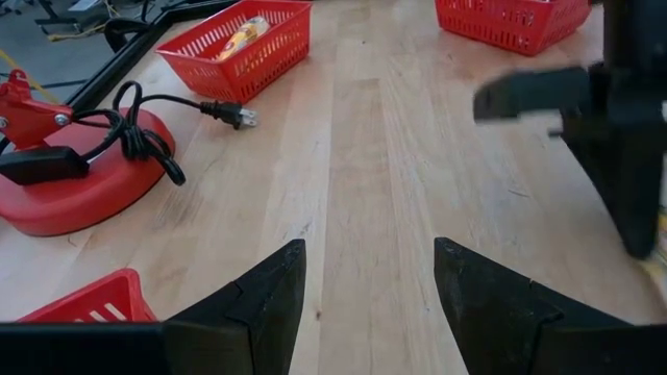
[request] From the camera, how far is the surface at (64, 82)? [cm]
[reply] 262.7 cm.
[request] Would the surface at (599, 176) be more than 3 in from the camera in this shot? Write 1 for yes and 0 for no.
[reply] 1
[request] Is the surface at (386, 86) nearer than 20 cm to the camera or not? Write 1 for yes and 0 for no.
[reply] 0
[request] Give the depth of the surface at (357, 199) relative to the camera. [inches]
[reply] 9.9 in.
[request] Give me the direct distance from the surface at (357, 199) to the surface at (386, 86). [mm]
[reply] 157 mm.
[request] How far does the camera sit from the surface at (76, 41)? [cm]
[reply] 328.9 cm.
